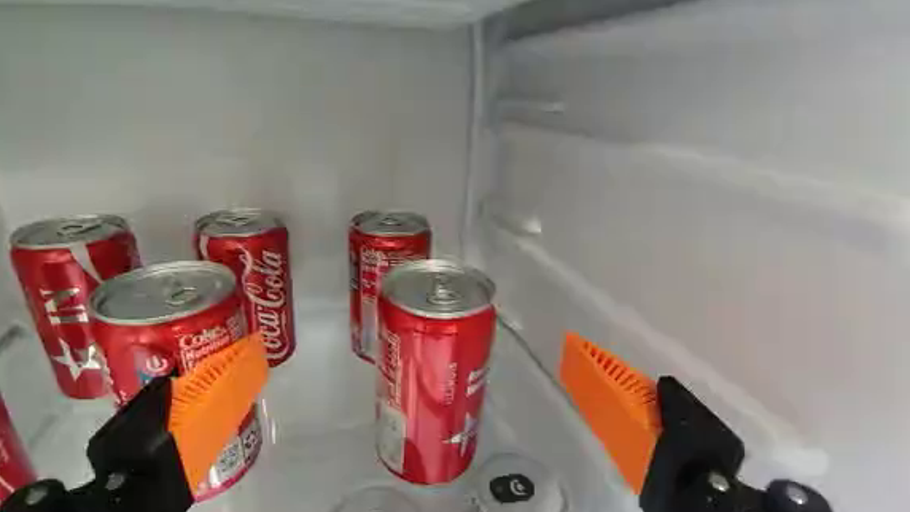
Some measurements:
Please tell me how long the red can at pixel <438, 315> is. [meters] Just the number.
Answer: 0.111
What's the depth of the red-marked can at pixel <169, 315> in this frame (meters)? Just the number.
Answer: 0.143
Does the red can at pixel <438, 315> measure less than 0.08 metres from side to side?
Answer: yes
